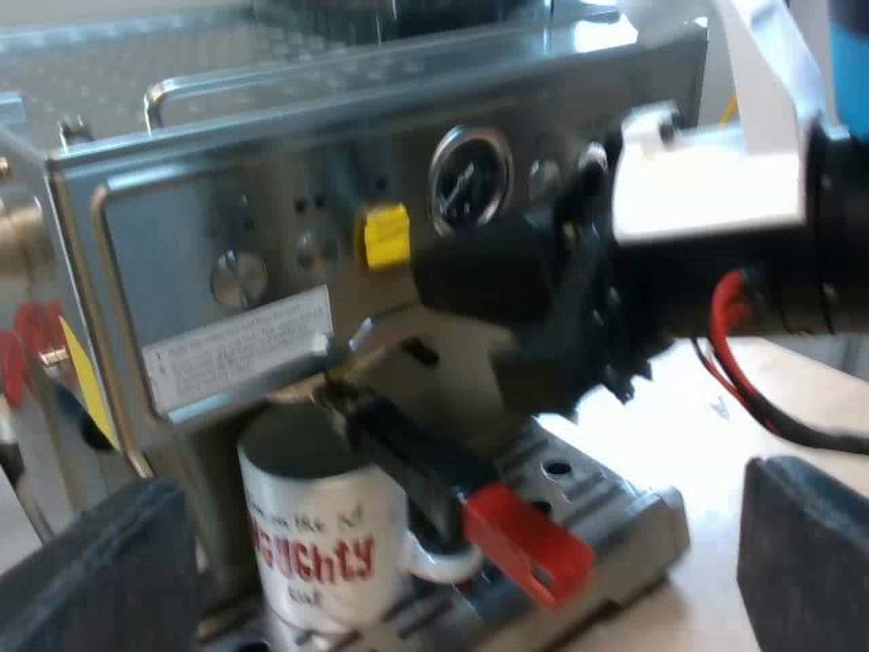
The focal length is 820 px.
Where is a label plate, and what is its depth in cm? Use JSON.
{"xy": [238, 351], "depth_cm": 28.5}
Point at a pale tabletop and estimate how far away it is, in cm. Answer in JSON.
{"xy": [706, 450], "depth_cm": 63.8}
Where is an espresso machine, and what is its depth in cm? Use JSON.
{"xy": [204, 192], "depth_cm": 25.6}
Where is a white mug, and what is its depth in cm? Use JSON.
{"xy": [325, 544], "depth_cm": 39.3}
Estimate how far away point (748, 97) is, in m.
0.226
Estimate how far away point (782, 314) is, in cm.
24.0
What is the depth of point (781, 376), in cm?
72.8
